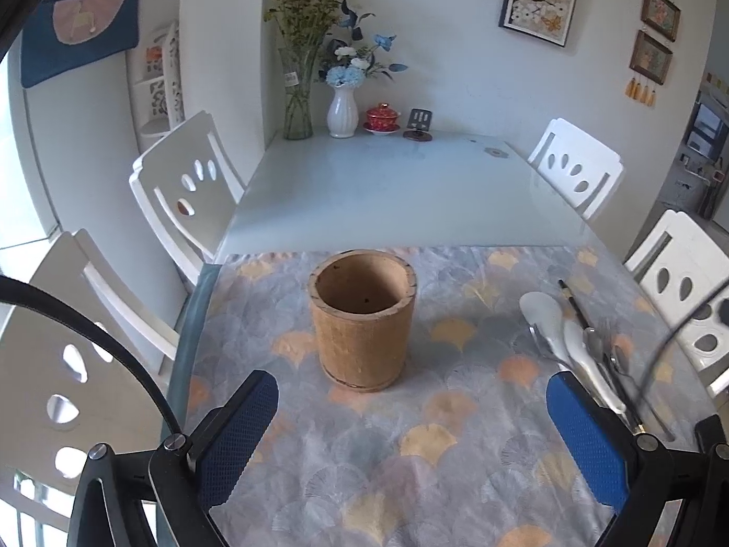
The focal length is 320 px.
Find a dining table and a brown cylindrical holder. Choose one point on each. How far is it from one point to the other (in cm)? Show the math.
Dining table: pixel (392, 192), depth ~ 67.3 cm
Brown cylindrical holder: pixel (361, 326), depth ~ 25.8 cm
Offset across the image ~ 22.5 cm
Depth offset = 67.3 - 25.8 = 41.5 cm
Total distance = sqrt(offset across the image**2 + depth offset**2) = sqrt(22.5**2 + 41.5**2) = 47.2 cm
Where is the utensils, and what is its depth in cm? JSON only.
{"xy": [580, 344], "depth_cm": 40.9}
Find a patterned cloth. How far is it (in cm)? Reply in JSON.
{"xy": [392, 455], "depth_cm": 28.5}
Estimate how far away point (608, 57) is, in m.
0.884
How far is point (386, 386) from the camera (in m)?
0.340
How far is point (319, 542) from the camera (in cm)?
20.8
